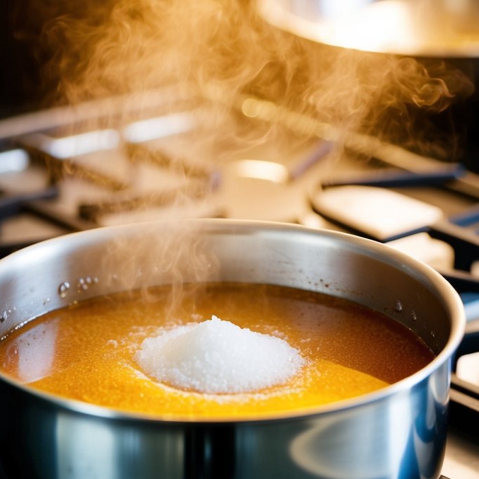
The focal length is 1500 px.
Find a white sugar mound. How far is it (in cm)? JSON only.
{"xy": [217, 359], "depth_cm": 55.2}
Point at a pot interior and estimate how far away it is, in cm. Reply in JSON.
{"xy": [205, 262], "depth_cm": 64.5}
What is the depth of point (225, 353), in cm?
55.3
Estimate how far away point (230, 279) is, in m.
0.65
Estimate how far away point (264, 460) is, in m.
0.48
